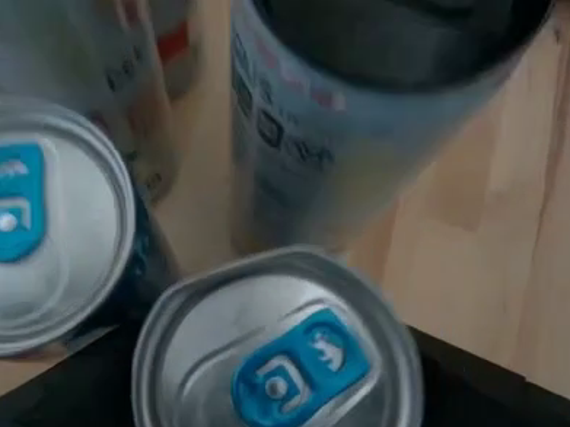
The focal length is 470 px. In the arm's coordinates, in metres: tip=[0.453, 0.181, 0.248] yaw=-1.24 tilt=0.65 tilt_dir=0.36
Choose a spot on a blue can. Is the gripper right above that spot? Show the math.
Blue can: at (273, 385)
Where the gripper would land: (276, 348)
Gap right in the image ~ -0.002 m
Gap up in the image ~ -0.010 m
Image right, in the arm's axes = (cos(yaw), sin(yaw)) = (cos(-1.24), sin(-1.24)) = (0.325, -0.946)
Image up, in the arm's axes = (-sin(yaw), cos(yaw)) = (0.946, 0.325)
Move = gap right * image right + gap up * image up = -0.002 * (0.325, -0.946) + (-0.010) * (0.946, 0.325) = (-0.010, -0.001) m
New position = tip + move = (0.453, 0.181) + (-0.010, -0.001) = (0.443, 0.180) m
Distance to move = sqrt((-0.010)**2 + (-0.001)**2) = 0.010 m
Lined up (within 0.02 m)? 0.010 < 0.02, so yes
